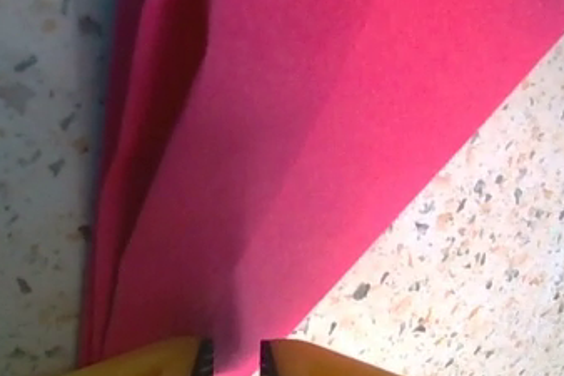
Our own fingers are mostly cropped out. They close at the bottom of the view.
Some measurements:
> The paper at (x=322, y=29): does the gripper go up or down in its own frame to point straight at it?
The gripper should go up.
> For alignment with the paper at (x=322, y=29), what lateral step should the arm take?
Approximately 1.1 cm right.
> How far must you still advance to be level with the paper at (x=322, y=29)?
0.9 cm along the approach axis.
